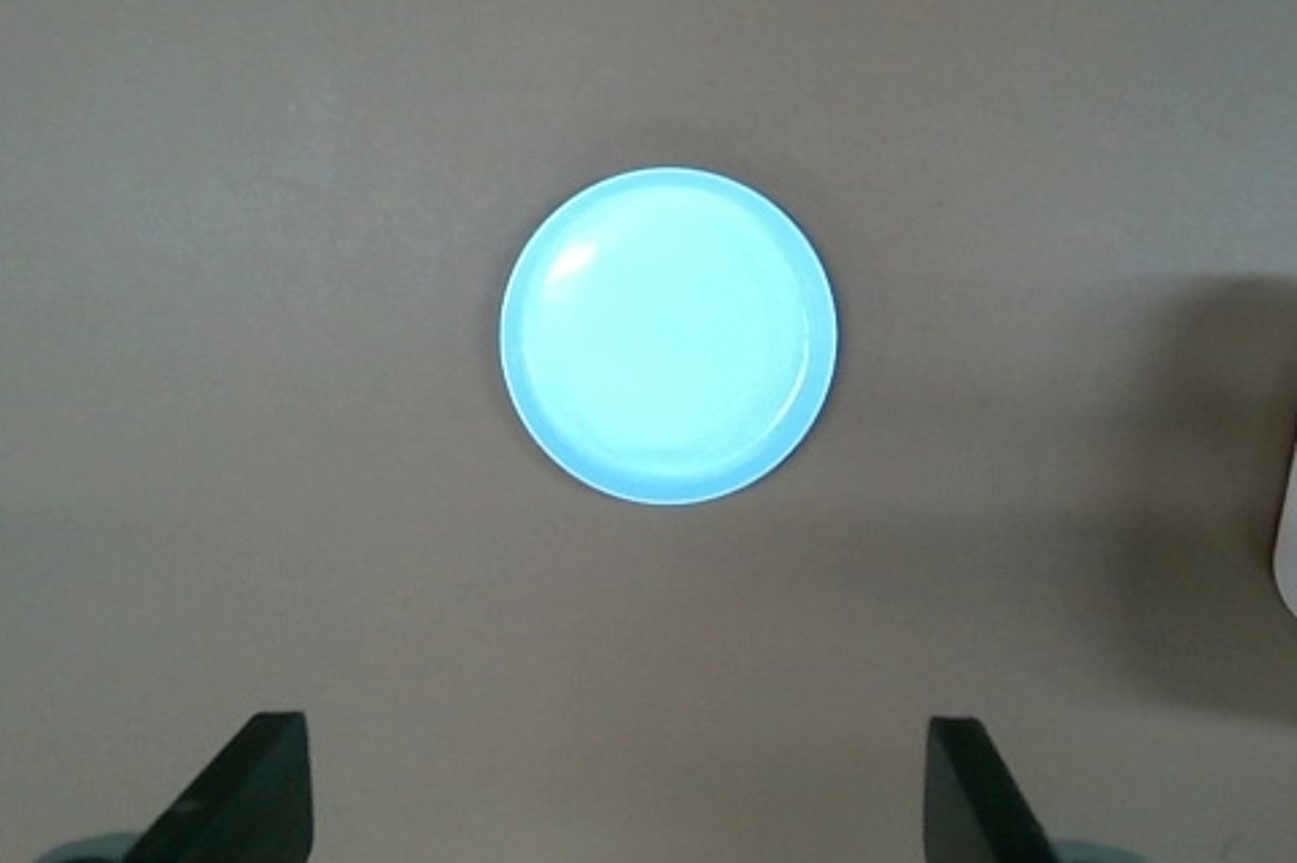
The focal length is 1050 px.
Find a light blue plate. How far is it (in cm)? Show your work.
Position in the image: (670, 308)
Endpoints: (502, 335), (837, 335)
Size in the image = 837 - 502 = 335 px
True size ~ 18.6 cm
Depth = focal length * true size / size in the image = 1050 * 18.6 / 335 = 58.3 cm
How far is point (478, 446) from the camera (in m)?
0.600
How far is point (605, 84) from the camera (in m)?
0.585
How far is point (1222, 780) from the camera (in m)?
0.619
